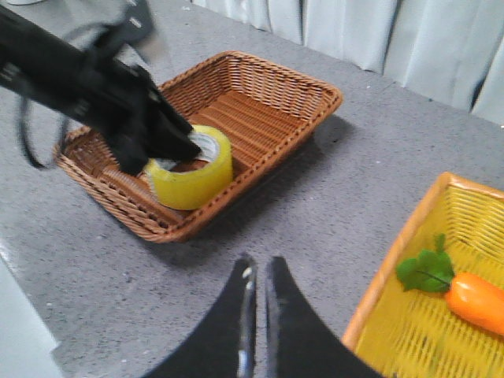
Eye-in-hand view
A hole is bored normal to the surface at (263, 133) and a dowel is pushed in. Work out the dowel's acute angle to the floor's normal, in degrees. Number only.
1
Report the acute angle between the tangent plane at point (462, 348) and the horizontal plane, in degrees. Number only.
2
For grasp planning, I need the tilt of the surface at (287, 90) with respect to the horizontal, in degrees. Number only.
71
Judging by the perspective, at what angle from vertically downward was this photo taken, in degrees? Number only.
43
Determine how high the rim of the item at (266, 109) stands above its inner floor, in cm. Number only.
5.7
